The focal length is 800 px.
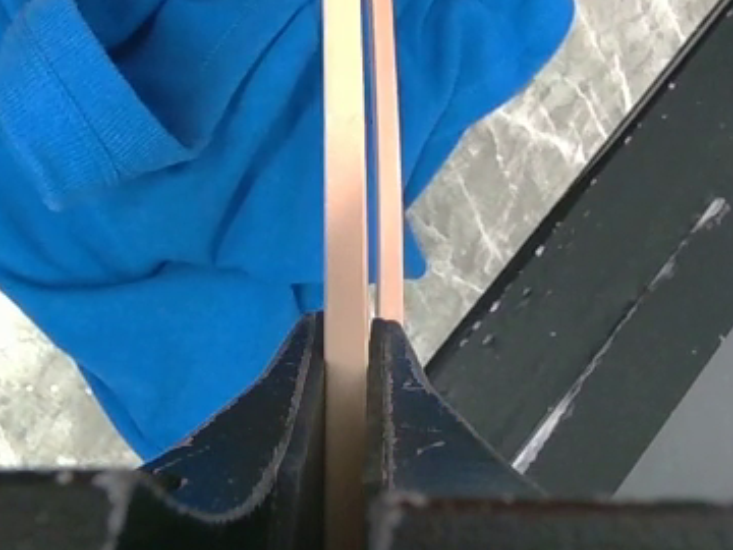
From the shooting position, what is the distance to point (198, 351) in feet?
1.213

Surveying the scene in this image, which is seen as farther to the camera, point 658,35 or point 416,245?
point 658,35

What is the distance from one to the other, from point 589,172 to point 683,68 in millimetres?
80

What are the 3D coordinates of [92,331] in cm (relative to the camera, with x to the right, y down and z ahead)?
(-12.1, 2.4, 35.6)

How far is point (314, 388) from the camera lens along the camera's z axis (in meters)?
0.107

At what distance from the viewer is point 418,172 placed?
0.397 meters

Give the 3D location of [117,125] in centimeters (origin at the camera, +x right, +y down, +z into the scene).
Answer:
(-8.1, -4.9, 26.0)

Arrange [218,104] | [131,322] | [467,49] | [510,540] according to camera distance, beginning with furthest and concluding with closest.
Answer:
[467,49] → [131,322] → [218,104] → [510,540]

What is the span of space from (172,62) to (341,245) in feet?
0.715

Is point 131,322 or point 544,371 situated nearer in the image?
point 131,322

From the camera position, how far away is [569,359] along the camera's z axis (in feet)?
1.376

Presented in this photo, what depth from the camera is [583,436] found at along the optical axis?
420mm

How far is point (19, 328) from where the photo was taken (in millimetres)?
370

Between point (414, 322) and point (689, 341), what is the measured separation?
0.508 ft

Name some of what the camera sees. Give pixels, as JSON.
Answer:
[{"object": "hanger", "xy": [345, 51]}]

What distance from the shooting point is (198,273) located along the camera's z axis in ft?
1.189

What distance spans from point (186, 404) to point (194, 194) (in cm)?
10.5

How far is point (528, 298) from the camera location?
41.7cm
